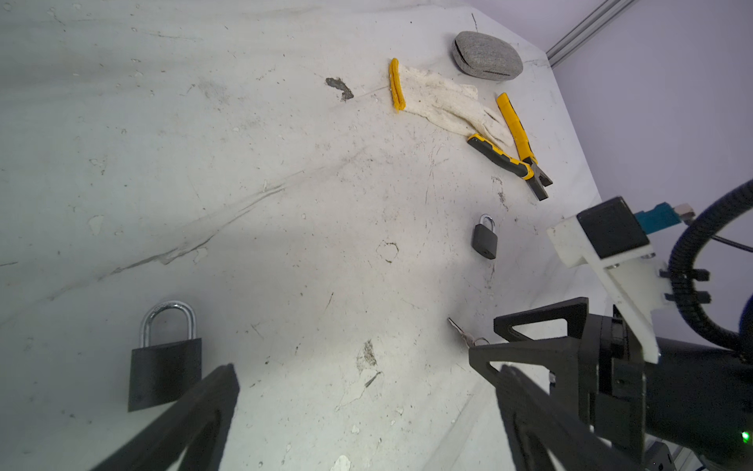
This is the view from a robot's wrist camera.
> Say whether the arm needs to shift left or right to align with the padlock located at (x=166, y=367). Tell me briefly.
The padlock located at (x=166, y=367) lies to the gripper's left.
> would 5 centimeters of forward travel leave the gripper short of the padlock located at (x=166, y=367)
nope
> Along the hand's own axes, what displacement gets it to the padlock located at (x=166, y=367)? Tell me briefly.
You'd move 11.0 centimeters left, 3.8 centimeters down and 3.8 centimeters forward.
